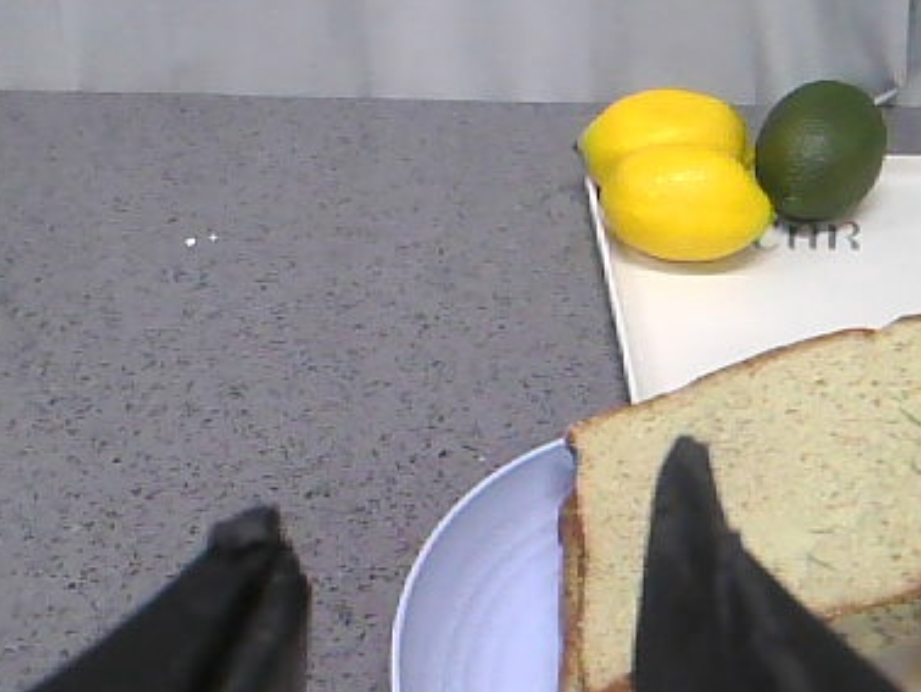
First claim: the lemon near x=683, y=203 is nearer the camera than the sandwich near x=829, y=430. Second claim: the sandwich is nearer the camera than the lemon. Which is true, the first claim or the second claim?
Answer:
the second claim
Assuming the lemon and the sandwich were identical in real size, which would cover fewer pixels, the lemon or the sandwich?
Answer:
the lemon
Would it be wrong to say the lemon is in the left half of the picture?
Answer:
yes
